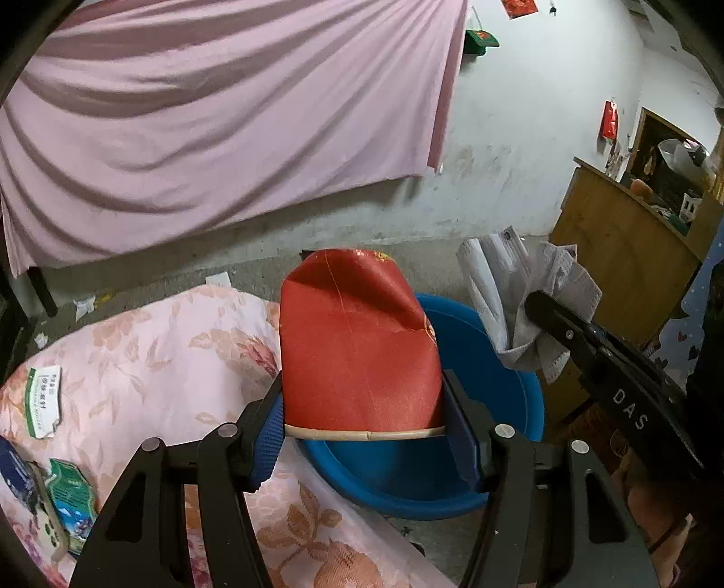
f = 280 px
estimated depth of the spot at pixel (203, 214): 78.0 cm
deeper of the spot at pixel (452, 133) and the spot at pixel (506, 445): the spot at pixel (452, 133)
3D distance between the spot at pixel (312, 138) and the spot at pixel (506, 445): 96.3 cm
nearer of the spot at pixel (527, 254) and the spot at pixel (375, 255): the spot at pixel (375, 255)
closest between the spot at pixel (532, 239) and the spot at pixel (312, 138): the spot at pixel (312, 138)
